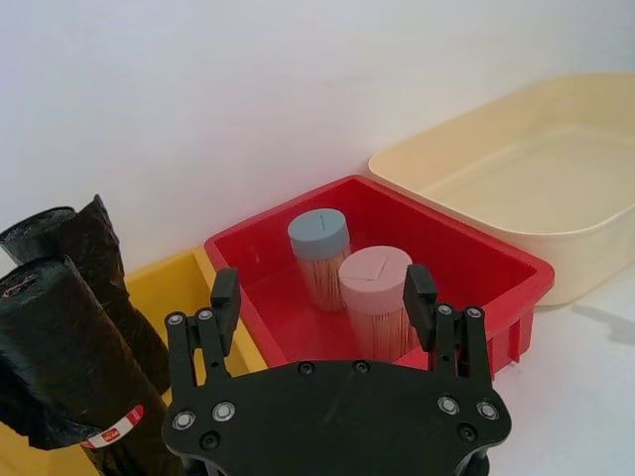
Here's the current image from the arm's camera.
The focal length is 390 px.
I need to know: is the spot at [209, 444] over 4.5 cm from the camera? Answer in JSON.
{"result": true}
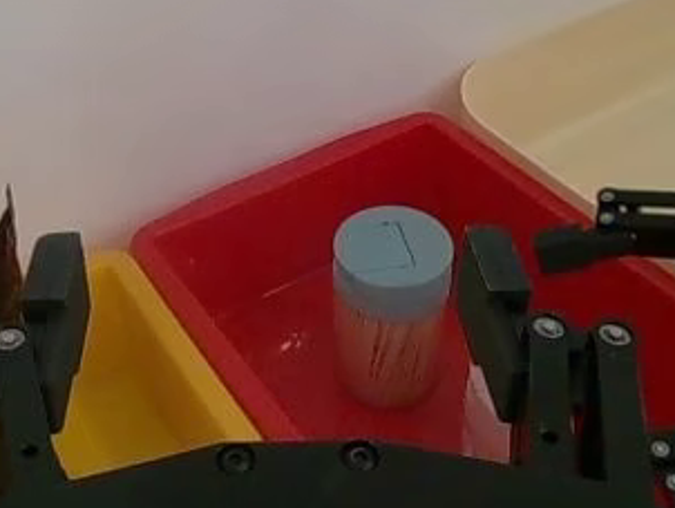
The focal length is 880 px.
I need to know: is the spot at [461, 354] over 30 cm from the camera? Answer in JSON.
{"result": true}
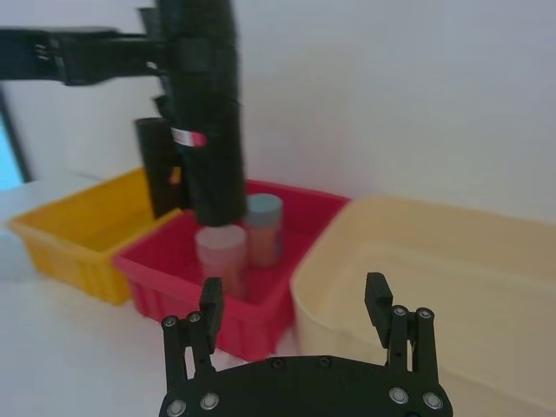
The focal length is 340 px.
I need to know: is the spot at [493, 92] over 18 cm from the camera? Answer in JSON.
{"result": true}
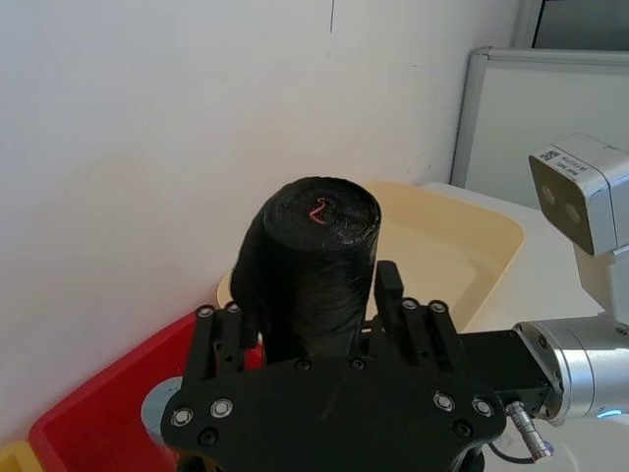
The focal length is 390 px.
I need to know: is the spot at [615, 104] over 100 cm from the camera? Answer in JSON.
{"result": false}
